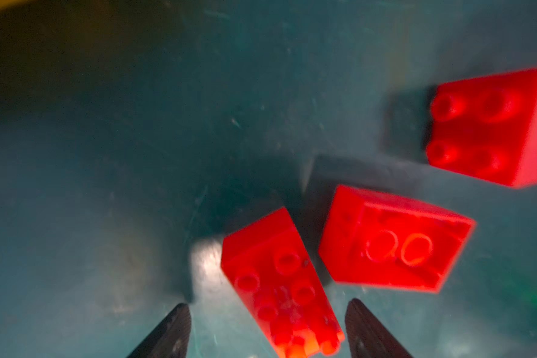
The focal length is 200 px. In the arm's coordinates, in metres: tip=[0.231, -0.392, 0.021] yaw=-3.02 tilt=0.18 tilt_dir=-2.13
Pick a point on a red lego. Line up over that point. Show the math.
Red lego: pixel (266, 263)
Where the gripper would land: (263, 308)
Offset right in the image ≈ 0.000 m
Offset up in the image ≈ 0.028 m
Image right, in the arm's axes = (cos(yaw), sin(yaw)) = (cos(-3.02), sin(-3.02)) = (-0.993, -0.121)
Image up, in the arm's axes = (-sin(yaw), cos(yaw)) = (0.121, -0.993)
Move = offset right × image right + offset up × image up = 0.000 × (-0.993, -0.121) + 0.028 × (0.121, -0.993) = (0.003, -0.028) m
New position = tip + move = (0.231, -0.392) + (0.003, -0.028) = (0.234, -0.420) m
Distance to move = √(0.003² + (-0.028)²) = 0.028 m
Already lined up (within 0.02 m)? 0.028 ≥ 0.02, so no
